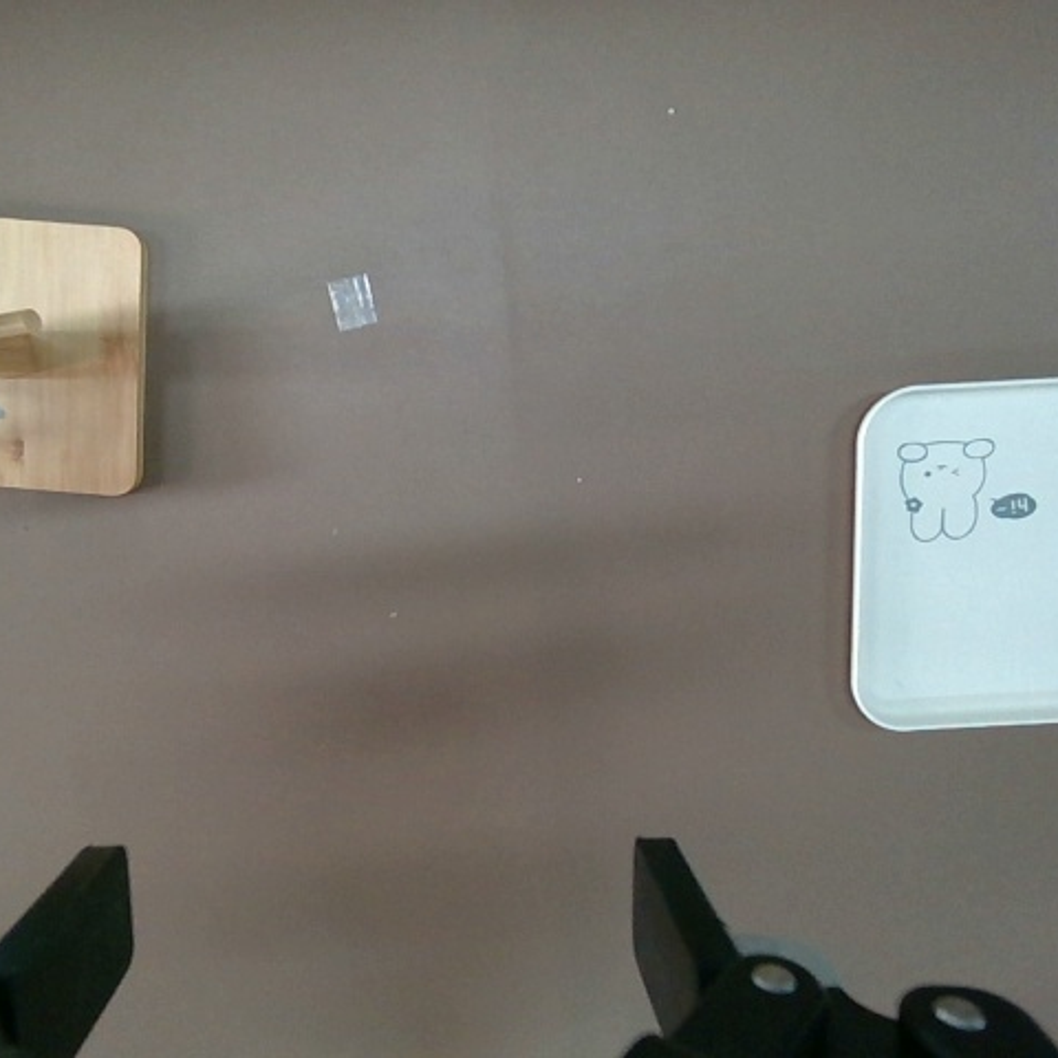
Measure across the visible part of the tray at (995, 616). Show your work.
True size: about 21.8 cm
Edges: (995, 382), (995, 724)
Size in the image = 724 - 382 = 342 px
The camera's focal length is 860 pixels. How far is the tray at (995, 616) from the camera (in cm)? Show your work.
Depth = focal length * true size / size in the image = 860 * 21.8 / 342 = 54.8 cm
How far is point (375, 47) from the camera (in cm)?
49.1
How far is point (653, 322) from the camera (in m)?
0.51
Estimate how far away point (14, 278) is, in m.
0.51
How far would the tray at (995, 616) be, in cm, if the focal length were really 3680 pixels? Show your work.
Depth = focal length * true size / size in the image = 3680 * 21.8 / 342 = 234.6 cm
